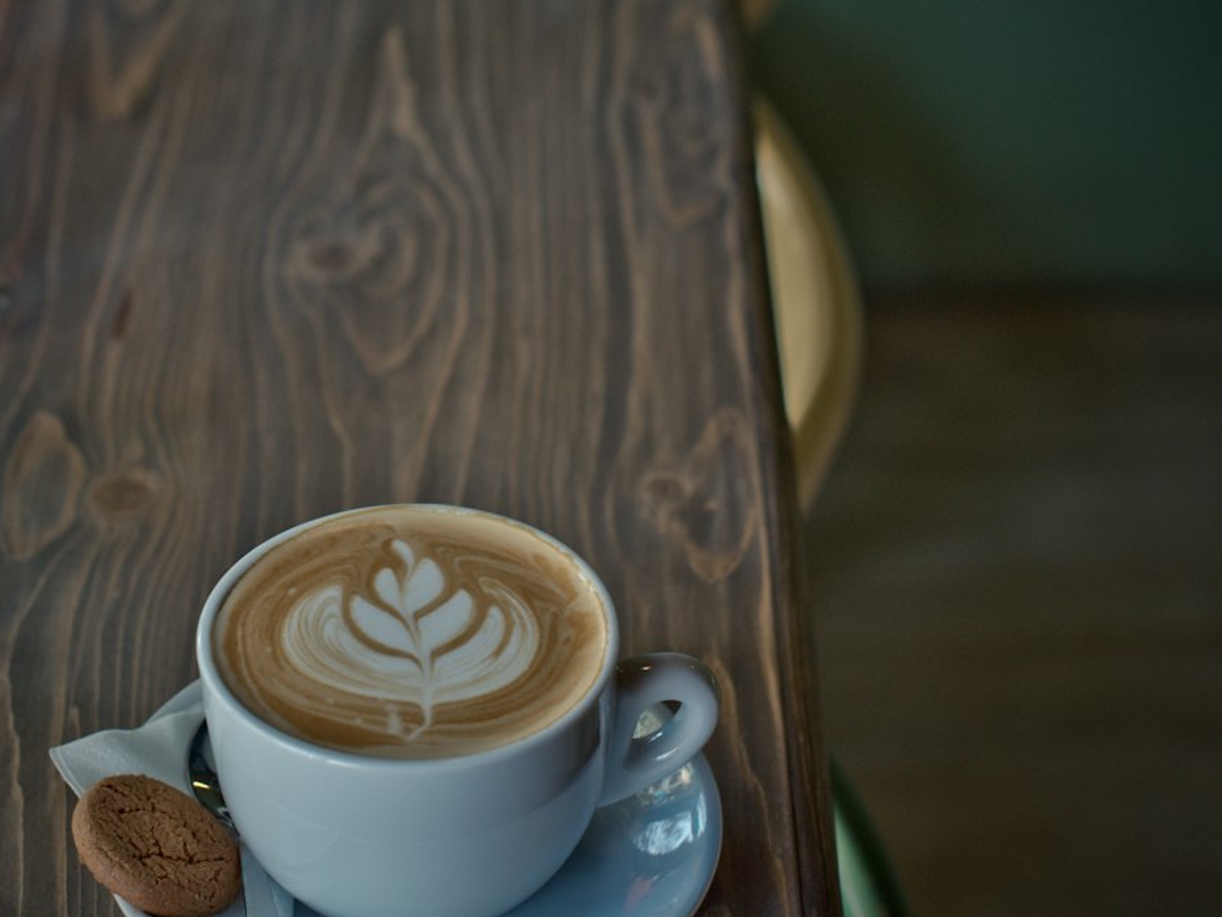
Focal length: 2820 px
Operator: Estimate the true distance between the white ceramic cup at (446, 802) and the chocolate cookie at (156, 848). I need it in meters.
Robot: About 0.081 m.
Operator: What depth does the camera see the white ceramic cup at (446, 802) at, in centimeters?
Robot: About 66.6 cm.
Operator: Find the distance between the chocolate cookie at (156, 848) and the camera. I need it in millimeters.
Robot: About 699 mm.
